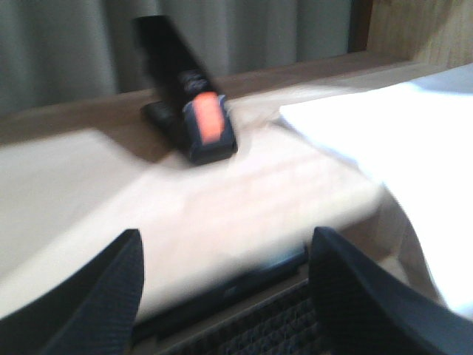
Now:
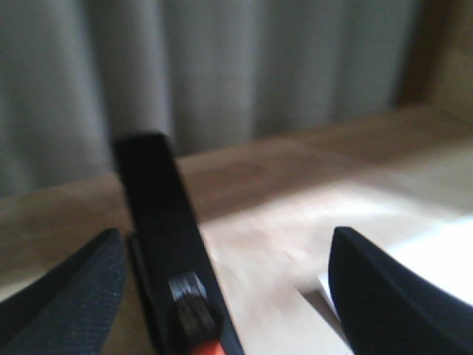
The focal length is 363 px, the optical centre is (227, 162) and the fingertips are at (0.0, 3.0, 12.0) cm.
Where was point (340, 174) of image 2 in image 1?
[297, 82]
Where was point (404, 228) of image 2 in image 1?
[341, 97]
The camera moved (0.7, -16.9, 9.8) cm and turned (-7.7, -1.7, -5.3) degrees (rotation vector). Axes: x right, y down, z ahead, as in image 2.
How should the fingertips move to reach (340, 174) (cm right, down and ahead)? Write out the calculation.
In image 1: (297, 82)
Lens distortion: small
Corrected for the turn = (297, 82) rotated by (7.7, 1.7, 5.3) degrees = (321, 36)
Disparity in y = 36 - 174 = -138 px
Pixels from centre = 36 - 162 = -126 px
Depth = (focal length · move down - pixels from centre · move ahead) / disparity = (363 · (-16.9) - (-126) · 9.8) / (-138) = (-6134.7 - (-1234.8)) / (-138) = -4899.9 / (-138) = 35.5 cm
Right of the camera = (x - centre x) · depth / focal length = (340 - 227) · 35.5 / 363 = 11.1 cm
Down from the camera = (y - centre y) · depth / focal length = (174 - 162) · 35.5 / 363 = 1.2 cm
Offset = (right, down, depth) - fingertips = (11.1, 1.2, 35.5) - (0.0, 3.0, 12.0) = (11.1, -1.8, 23.5) cm
Between the fingers? no
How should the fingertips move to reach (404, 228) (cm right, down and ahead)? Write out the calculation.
In image 1: (341, 97)
Lens distortion: small
Corrected for the turn = (341, 97) rotated by (7.7, 1.7, 5.3) degrees = (365, 56)
Disparity in y = 56 - 228 = -172 px
Pixels from centre = 56 - 162 = -106 px
Depth = (focal length · move down - pixels from centre · move ahead) / disparity = (363 · (-16.9) - (-106) · 9.8) / (-172) = (-6134.7 - (-1038.8)) / (-172) = -5095.9 / (-172) = 29.6 cm
Right of the camera ≈ 14.3 cm
Down from the camera ≈ 5.3 cm
Offset = (right, down, depth) - fingertips = (14.3, 5.3, 29.6) - (0.0, 3.0, 12.0) = (14.3, 2.3, 17.6) cm
Between the fingers? no
